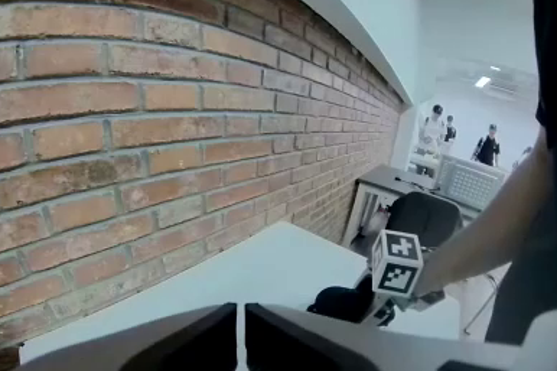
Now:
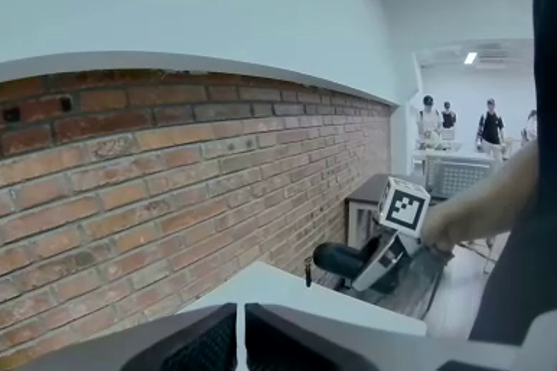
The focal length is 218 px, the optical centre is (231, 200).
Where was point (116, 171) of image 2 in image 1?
[171, 61]
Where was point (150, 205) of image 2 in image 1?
[200, 121]
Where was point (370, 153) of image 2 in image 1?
[381, 143]
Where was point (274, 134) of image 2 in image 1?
[323, 89]
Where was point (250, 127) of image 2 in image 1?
[307, 71]
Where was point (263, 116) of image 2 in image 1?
[319, 65]
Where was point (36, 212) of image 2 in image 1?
[49, 87]
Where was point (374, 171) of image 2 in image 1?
[380, 161]
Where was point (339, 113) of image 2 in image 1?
[370, 92]
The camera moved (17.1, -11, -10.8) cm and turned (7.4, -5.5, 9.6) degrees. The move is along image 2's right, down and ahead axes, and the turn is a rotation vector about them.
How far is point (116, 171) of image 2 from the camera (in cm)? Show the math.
Same point in image 1: (171, 61)
Lens distortion: too large to triangulate
Depth ~ 49.0 cm
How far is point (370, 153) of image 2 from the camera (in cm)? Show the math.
Same point in image 1: (381, 143)
Lens distortion: too large to triangulate
Depth ~ 172.5 cm
